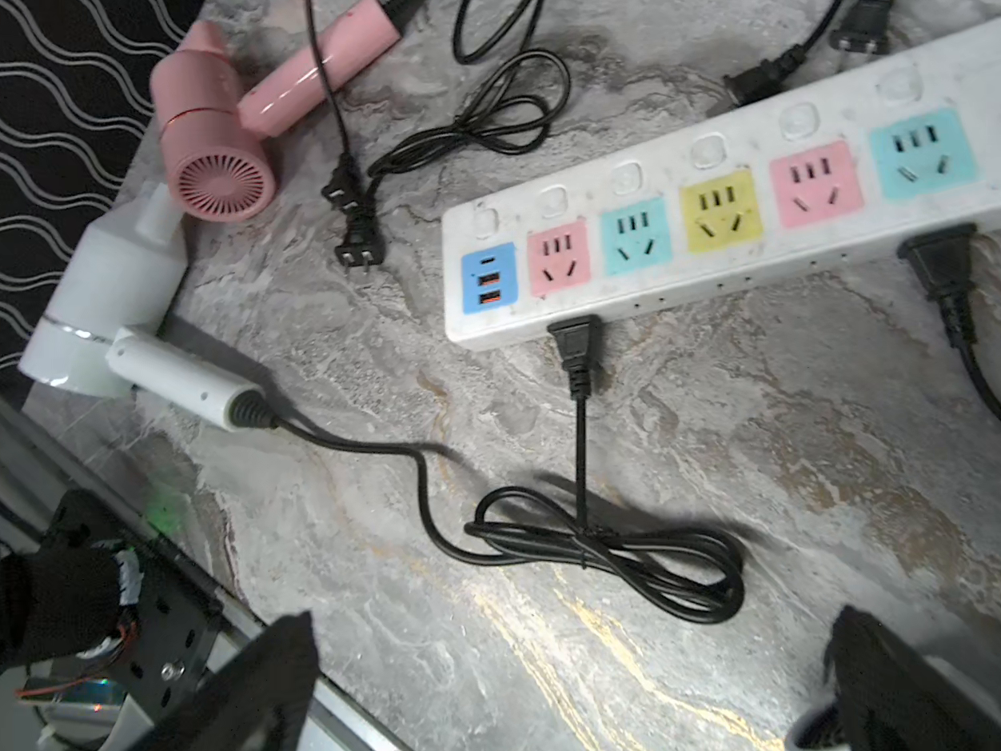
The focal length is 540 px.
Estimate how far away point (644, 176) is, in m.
0.277
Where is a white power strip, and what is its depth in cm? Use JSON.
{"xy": [956, 133], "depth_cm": 22.9}
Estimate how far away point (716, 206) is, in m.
0.260
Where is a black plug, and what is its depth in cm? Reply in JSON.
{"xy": [935, 253], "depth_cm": 23.0}
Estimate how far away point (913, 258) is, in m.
0.236
